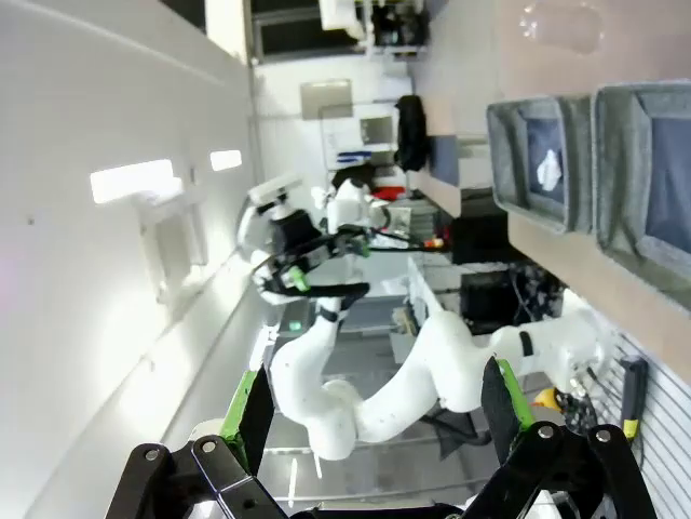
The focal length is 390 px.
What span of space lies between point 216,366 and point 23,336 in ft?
7.07

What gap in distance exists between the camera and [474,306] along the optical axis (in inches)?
110.64

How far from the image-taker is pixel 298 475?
122.70 inches

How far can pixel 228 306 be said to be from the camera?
385.4 centimetres

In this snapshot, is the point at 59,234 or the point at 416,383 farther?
the point at 59,234

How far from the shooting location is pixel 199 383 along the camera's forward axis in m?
2.93

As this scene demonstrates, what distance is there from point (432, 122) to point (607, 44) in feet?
5.40

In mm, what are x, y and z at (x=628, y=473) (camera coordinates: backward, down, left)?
(-71, 51, -71)

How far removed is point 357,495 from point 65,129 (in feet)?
10.74

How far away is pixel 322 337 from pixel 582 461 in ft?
2.20

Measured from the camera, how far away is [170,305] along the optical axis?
2.69m

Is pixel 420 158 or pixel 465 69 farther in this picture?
pixel 465 69

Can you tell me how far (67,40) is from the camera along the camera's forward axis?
1.52 m

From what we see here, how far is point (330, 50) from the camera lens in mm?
5430

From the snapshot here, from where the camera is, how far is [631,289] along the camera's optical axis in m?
0.47

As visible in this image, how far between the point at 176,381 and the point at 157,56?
99.97 inches

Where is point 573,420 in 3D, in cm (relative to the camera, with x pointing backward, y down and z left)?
(-81.7, 37.1, -57.0)

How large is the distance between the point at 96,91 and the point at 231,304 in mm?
2536

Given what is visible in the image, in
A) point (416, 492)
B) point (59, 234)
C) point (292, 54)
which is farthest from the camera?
point (292, 54)

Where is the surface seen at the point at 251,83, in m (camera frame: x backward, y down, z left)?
(-5.484, -2.835, 1.412)

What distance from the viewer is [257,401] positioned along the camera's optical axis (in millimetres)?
126

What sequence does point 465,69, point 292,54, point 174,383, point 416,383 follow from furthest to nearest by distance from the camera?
1. point 292,54
2. point 465,69
3. point 174,383
4. point 416,383

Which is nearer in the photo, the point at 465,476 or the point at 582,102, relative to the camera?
the point at 582,102
